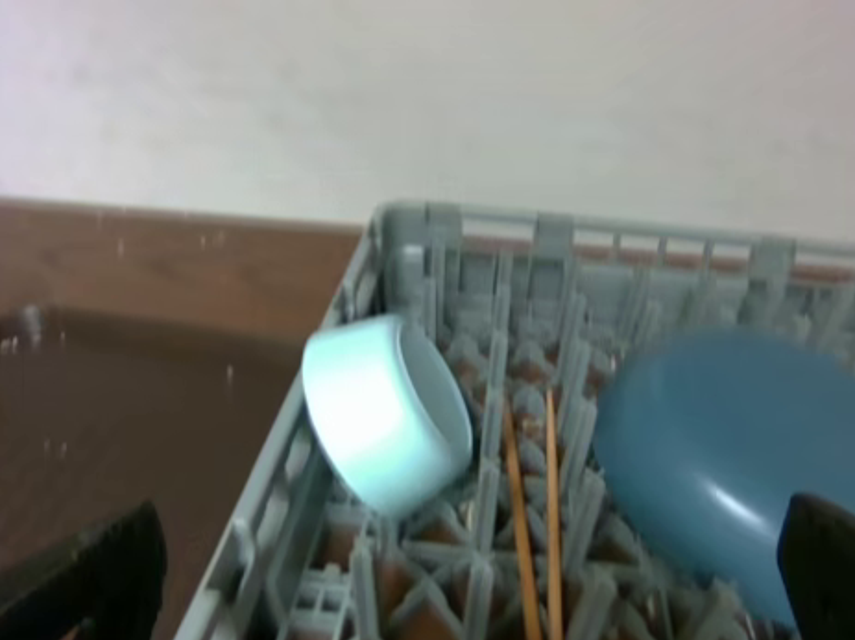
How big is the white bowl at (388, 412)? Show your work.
Physical span: about 10.3 cm
Opposite edges: (344, 325), (430, 496)
Span in pixels = sqrt((430 - 344)^2 + (496 - 325)^2) = 191 px
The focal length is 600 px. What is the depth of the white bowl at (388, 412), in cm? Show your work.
Distance from the camera = focal length * physical span / span in pixels = 600 * 10.3 / 191 = 32.4 cm
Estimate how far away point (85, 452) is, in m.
0.398
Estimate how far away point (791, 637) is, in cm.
8.5
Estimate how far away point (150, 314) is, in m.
0.525
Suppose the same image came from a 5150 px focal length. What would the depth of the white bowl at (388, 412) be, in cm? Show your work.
Distance from the camera = focal length * physical span / span in pixels = 5150 * 10.3 / 191 = 277.7 cm
